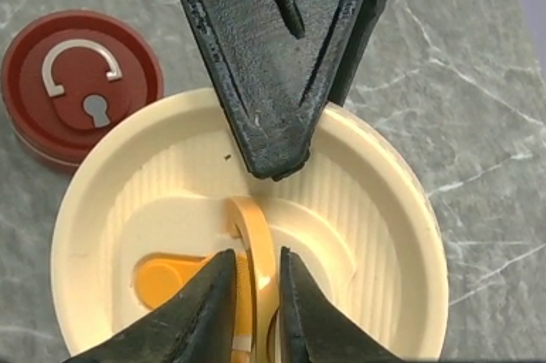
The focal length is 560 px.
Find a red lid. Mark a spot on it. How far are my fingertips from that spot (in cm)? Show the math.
Where the fingertips would meet: pixel (255, 264), depth ≈ 14.9 cm
Red lid: pixel (77, 71), depth ≈ 41.1 cm
Ahead = object depth - fingertip depth = 41.1 - 14.9 = 26.2 cm
Right of the fingertips ≈ -14.1 cm
Down from the fingertips ≈ -11.0 cm
Straight-line distance = sqrt(ahead^2 + right^2 + down^2) = sqrt(26.2^2 + (-14.1)^2 + (-11.0)^2) = 31.7 cm
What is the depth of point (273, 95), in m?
0.138
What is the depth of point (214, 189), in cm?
16.2
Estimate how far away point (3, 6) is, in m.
0.469
